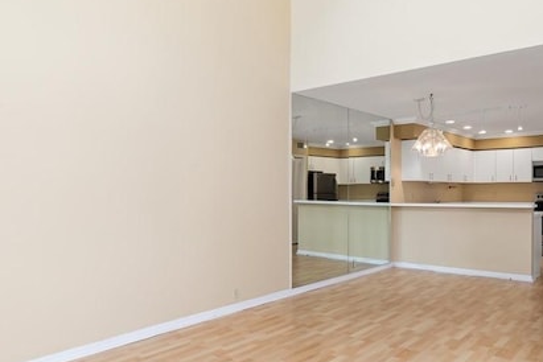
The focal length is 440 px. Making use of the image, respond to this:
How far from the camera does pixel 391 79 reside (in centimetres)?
478

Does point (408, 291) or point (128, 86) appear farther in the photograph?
point (408, 291)

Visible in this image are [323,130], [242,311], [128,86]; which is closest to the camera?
[128,86]

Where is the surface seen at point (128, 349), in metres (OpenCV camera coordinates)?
(-1.16, 1.39, 3.83)

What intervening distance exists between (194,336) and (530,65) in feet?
13.6

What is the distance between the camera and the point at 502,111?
6.54 meters

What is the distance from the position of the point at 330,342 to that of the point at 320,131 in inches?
122

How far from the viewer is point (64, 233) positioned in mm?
3629

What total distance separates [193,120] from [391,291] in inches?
128

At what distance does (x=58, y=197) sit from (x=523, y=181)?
8.56m

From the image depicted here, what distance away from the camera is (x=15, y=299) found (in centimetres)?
340

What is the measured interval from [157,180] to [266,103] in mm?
1661

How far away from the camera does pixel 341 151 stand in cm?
634

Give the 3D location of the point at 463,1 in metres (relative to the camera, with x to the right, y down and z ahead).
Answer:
(1.80, -1.68, 3.92)

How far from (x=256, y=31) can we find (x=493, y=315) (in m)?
4.06

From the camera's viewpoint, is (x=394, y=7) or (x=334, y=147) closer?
(x=394, y=7)

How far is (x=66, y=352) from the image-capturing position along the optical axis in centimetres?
363

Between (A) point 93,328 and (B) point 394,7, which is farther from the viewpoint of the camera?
(B) point 394,7

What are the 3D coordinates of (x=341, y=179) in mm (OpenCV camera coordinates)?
(1033, -30, 6330)

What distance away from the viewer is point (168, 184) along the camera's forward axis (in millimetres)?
4280

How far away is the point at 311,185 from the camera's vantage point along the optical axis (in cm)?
587

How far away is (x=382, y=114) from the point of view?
23.2 ft

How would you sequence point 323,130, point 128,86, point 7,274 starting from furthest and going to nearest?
point 323,130 → point 128,86 → point 7,274
